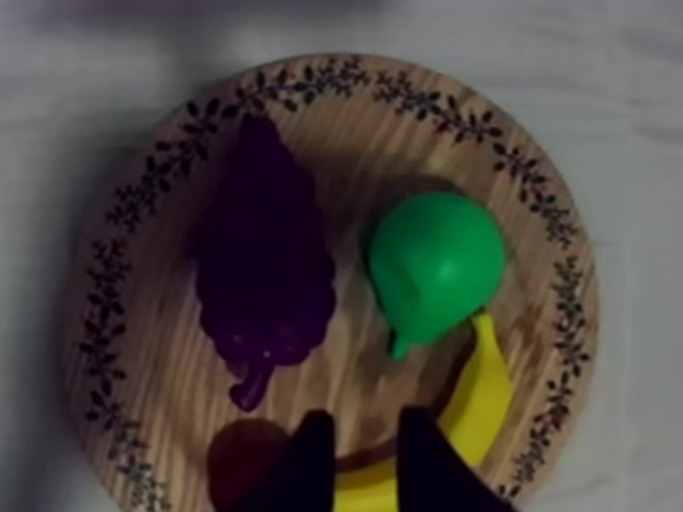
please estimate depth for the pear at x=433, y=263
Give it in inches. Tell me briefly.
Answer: Measured from the camera, the pear at x=433, y=263 is 10.3 in away.
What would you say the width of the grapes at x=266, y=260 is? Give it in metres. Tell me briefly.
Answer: The width across the grapes at x=266, y=260 works out to 0.059 m.
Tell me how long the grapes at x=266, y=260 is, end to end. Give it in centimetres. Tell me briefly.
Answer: The estimate for the length of the grapes at x=266, y=260 is 11.2 cm.
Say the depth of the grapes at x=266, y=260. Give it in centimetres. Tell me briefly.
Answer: The grapes at x=266, y=260 is at a depth of 24.8 cm.
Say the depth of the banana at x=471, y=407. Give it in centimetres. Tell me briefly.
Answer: The estimated depth of the banana at x=471, y=407 from the camera is 31.4 cm.
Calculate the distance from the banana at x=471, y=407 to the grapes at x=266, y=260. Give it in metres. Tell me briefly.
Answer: As the crow flies, the banana at x=471, y=407 to the grapes at x=266, y=260 is 0.139 m.
